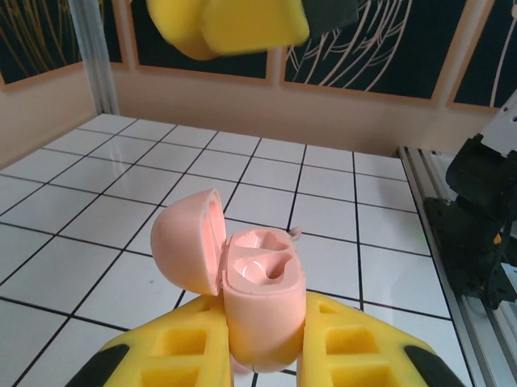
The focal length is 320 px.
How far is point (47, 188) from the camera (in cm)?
50.9
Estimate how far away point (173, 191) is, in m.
0.524
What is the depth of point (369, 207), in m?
0.518
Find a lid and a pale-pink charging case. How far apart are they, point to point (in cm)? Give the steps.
Lid: at (189, 230), depth ~ 7.3 cm
Pale-pink charging case: at (255, 268), depth ~ 8.0 cm
Offset in the image plane ~ 1.8 cm
Depth offset = 8.0 - 7.3 = 0.7 cm
Straight-line distance = sqrt(offset in the image plane**2 + depth offset**2) = sqrt(1.8**2 + 0.7**2) = 1.9 cm
